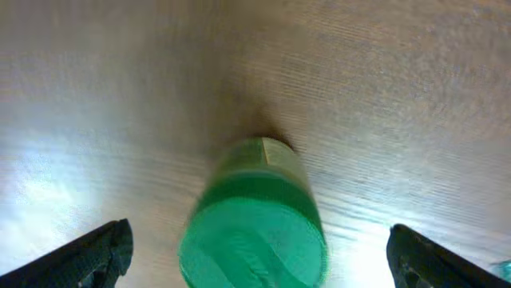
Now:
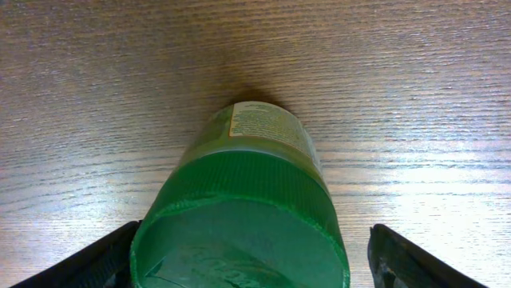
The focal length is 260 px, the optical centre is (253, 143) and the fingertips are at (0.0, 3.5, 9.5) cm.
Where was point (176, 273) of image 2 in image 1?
[215, 245]
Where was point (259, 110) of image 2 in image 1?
[277, 149]
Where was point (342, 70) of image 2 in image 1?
[341, 138]
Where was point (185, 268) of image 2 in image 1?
[223, 243]
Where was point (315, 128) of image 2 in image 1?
[310, 173]
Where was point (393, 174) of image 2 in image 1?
[356, 222]
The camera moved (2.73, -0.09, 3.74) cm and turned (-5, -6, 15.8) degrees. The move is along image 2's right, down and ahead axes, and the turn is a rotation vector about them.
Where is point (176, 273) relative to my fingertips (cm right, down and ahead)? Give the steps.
Same point in image 1: (215, 245)
Lens distortion: small
With the camera's turn undone = (215, 245) rotated by (5, 6, -15.8) degrees = (268, 222)
Parallax in x = 268 - 176 = 92 px
Pixels from centre = 268 - 253 = 15 px
Depth = (focal length * move right - pixels from centre * move ahead) / parallax = (260 * 2.73 - 15 * 3.74) / 92 = (709.8 - 56.1) / 92 = 653.7 / 92 = 7.1 cm
Right of the camera = (x - centre x) * depth / focal length = (176 - 253) * 7.1 / 260 = -2.1 cm
Down from the camera = (y - centre y) * depth / focal length = (273 - 143) * 7.1 / 260 = 3.5 cm
Offset = (right, down, depth) - fingertips = (-2.1, 3.5, 7.1) - (0.0, 3.5, 9.5) = (-2.1, 0.0, -2.4) cm
Between the fingers? maybe
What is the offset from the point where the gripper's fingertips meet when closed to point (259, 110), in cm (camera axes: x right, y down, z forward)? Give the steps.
Same point in image 1: (277, 149)
Lens distortion: small
With the camera's turn undone = (277, 149) rotated by (5, 6, -15.8) degrees = (302, 116)
Parallax in x = 302 - 259 = 43 px
Pixels from centre = 302 - 253 = 49 px
Depth = (focal length * move right - pixels from centre * move ahead) / parallax = (260 * 2.73 - 49 * 3.74) / 43 = (709.8 - 183.26) / 43 = 526.54 / 43 = 12.2 cm
Right of the camera = (x - centre x) * depth / focal length = (259 - 253) * 12.2 / 260 = 0.3 cm
Down from the camera = (y - centre y) * depth / focal length = (110 - 143) * 12.2 / 260 = -1.5 cm
Offset = (right, down, depth) - fingertips = (0.3, -1.5, 12.2) - (0.0, 3.5, 9.5) = (0.3, -5.0, 2.7) cm
Between the fingers? no
